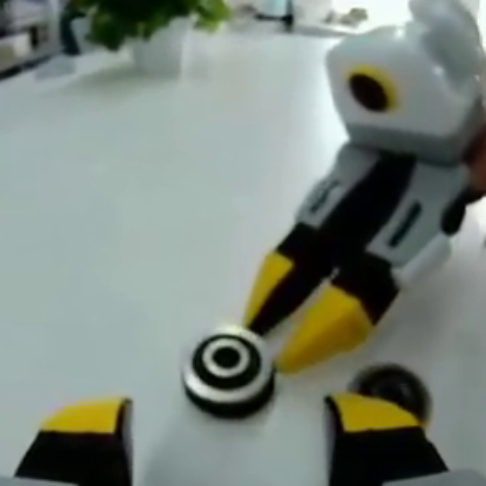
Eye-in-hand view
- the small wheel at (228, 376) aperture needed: 4.0cm
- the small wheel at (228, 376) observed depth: 14.4cm
